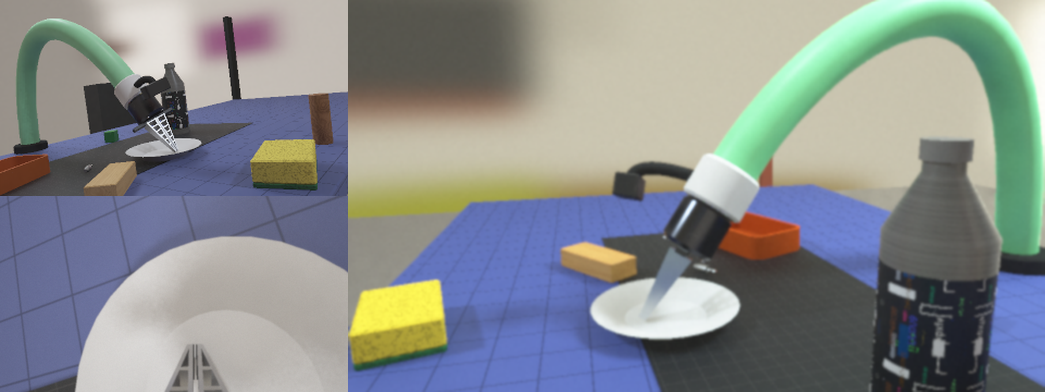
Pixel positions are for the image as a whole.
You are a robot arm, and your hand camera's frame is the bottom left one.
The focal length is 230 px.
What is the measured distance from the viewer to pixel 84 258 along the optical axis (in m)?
0.15

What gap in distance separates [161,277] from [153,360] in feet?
0.14

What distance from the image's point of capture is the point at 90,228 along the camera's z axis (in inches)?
6.13

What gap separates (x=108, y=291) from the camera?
146mm

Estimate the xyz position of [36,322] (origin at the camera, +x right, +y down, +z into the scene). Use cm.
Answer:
(-9.0, 1.8, 16.4)

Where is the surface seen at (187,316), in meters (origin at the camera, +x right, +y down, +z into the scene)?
(0.007, 0.012, 0.119)

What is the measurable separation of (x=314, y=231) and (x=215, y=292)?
0.06m

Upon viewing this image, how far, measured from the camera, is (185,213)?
0.13 meters

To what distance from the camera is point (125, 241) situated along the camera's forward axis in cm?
14.5

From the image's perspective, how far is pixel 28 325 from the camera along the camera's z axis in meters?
0.17

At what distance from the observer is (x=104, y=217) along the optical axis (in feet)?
0.50

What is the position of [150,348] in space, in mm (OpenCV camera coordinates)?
(-12, 28, 124)

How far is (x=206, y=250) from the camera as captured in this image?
107 millimetres

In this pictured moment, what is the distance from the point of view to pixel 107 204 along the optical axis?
0.501ft
